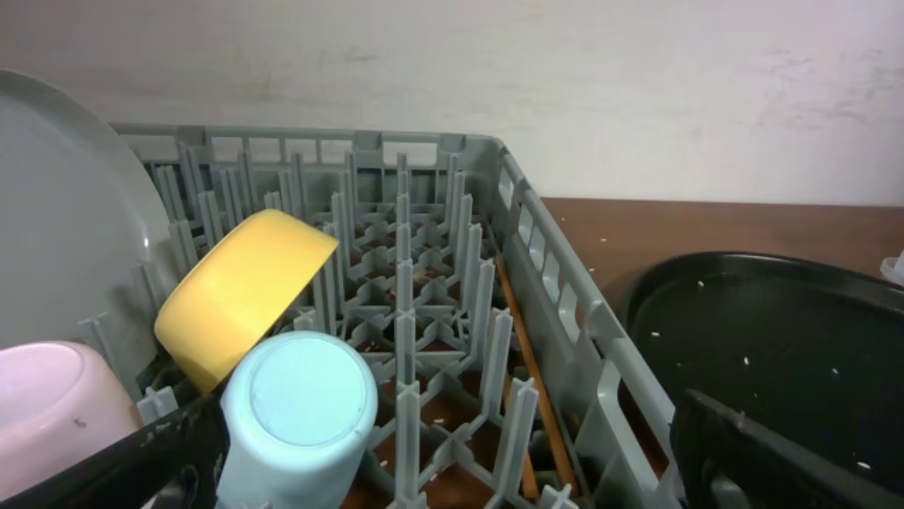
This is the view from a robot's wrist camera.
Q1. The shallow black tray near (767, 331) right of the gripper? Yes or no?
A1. yes

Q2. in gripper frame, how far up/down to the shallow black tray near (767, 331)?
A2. 16.7 centimeters down

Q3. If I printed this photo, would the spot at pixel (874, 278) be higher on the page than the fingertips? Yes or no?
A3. yes

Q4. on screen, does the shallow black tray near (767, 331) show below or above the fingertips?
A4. above

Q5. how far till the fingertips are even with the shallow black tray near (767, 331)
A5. 26.5 centimeters

